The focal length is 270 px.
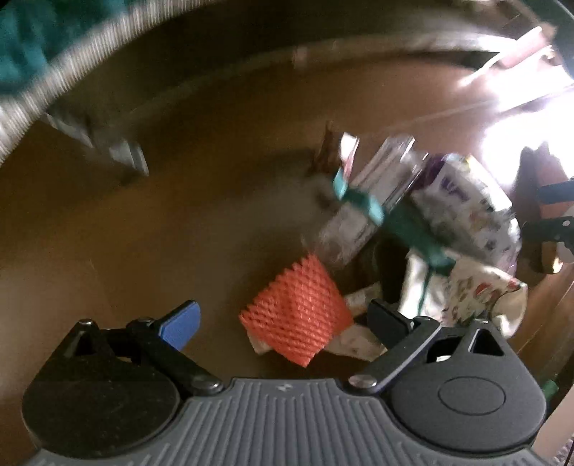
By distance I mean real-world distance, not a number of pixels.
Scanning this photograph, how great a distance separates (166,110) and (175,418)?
278 millimetres

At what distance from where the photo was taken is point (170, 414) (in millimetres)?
47

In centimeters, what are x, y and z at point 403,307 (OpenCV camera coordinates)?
(10.1, 5.9, 20.7)

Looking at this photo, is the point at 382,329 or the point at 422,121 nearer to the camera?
the point at 382,329

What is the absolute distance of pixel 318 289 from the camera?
0.23 meters

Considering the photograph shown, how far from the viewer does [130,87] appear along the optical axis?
143 millimetres

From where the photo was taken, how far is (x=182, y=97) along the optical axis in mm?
240

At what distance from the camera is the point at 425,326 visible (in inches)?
3.33

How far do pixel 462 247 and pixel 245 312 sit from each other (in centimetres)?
22.8

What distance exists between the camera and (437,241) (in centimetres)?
23.6

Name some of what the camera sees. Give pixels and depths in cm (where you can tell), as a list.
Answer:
- orange foam net [300,315]
- wooden floor [144,233]: 24.3 cm
- wood floor [179,215]: 24.6 cm
- teal ribbon [362,203]: 20.7 cm

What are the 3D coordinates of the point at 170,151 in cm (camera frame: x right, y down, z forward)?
(-11.4, -8.7, 24.2)

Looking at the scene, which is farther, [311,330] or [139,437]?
[311,330]

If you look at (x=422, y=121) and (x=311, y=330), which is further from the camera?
(x=422, y=121)

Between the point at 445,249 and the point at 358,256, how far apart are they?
9.0 centimetres

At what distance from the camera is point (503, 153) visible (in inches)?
11.22

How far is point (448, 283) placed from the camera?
0.698ft

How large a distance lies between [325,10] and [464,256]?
24.4cm
